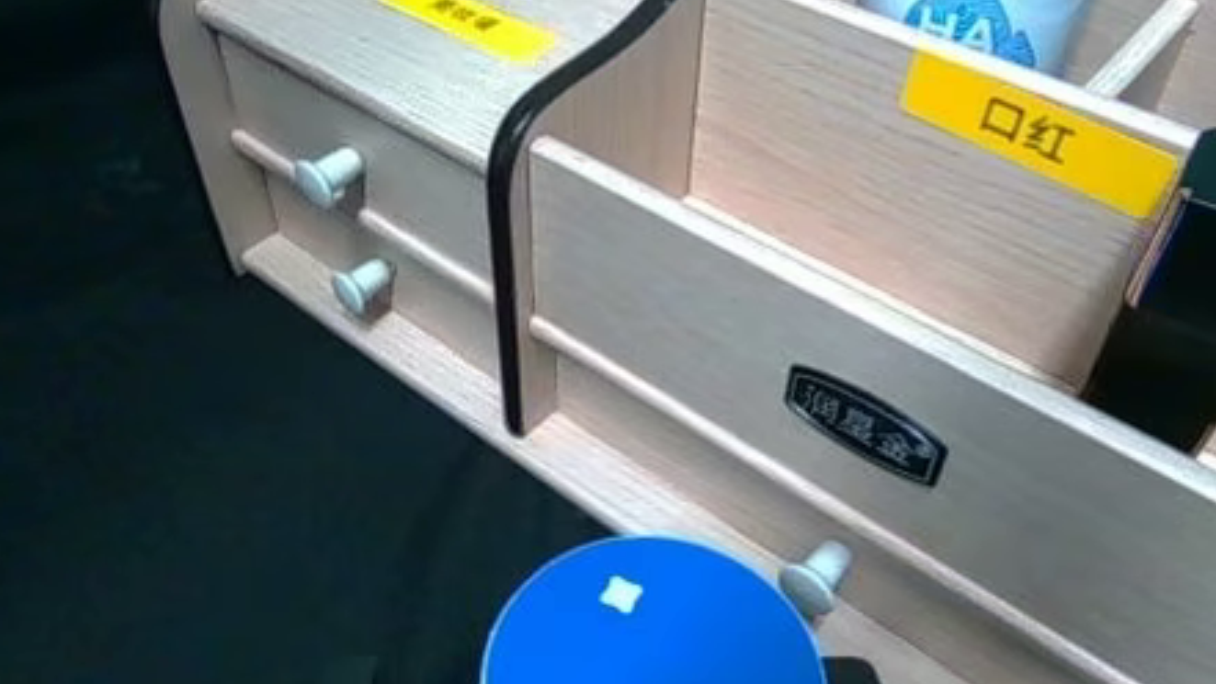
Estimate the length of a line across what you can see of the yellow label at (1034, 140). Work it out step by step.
Actual span: about 1.3 cm
Opposite edges: (1023, 167), (1051, 104)
Apparent span = sqrt((1051 - 1023)^2 + (167 - 104)^2) = 69 px
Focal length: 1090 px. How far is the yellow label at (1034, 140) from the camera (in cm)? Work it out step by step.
Distance from the camera = focal length * actual span / apparent span = 1090 * 1.3 / 69 = 20.5 cm
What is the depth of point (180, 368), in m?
0.291
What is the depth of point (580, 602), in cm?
17.8
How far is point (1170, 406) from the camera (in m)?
0.162
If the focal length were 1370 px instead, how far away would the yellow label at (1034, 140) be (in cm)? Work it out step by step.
Distance from the camera = focal length * actual span / apparent span = 1370 * 1.3 / 69 = 25.8 cm
